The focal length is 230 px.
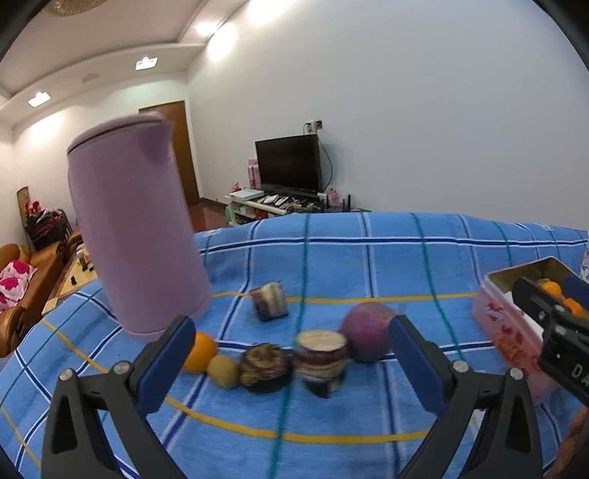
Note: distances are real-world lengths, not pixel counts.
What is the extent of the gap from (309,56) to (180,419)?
6.790 feet

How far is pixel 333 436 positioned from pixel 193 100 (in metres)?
4.508

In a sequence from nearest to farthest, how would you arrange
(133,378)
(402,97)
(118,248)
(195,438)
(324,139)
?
(133,378) < (195,438) < (118,248) < (402,97) < (324,139)

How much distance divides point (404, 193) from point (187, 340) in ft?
4.833

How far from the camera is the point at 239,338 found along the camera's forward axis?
0.683 ft

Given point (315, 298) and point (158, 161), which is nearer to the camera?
point (158, 161)

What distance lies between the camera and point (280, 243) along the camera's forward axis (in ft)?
1.003

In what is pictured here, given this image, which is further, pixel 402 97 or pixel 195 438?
pixel 402 97

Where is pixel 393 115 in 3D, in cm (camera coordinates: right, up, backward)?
(60.2, 76.2, -118.0)

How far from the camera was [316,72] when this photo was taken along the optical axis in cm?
145.3

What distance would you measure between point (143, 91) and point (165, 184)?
4.512 meters

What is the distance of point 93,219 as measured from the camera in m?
0.156

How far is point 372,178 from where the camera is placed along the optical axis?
1.468 meters

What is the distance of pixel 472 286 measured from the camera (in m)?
0.231

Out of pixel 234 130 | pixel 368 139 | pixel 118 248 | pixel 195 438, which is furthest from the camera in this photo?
pixel 234 130

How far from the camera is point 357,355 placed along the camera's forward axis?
0.162 metres

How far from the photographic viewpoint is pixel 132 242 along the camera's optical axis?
17.7cm

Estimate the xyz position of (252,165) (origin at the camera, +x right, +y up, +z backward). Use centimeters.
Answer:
(-43.1, 77.5, -230.7)

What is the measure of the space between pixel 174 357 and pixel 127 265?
5.97 inches

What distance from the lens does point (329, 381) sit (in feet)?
0.477

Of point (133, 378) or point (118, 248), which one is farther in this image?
point (118, 248)

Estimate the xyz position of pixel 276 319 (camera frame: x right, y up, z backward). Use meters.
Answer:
(-0.019, -0.084, -0.234)

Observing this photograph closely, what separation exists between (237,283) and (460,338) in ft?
0.894
